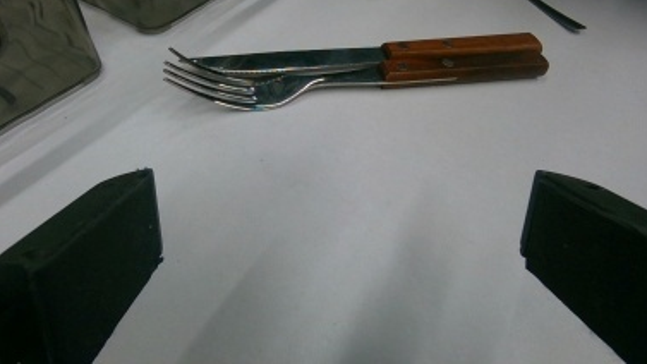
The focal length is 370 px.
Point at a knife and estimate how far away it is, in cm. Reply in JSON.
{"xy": [318, 60], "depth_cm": 19.5}
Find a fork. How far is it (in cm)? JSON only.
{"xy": [244, 93], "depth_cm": 18.0}
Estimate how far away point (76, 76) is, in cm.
17.2
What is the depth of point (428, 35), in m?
0.231
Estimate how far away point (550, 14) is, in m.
0.260
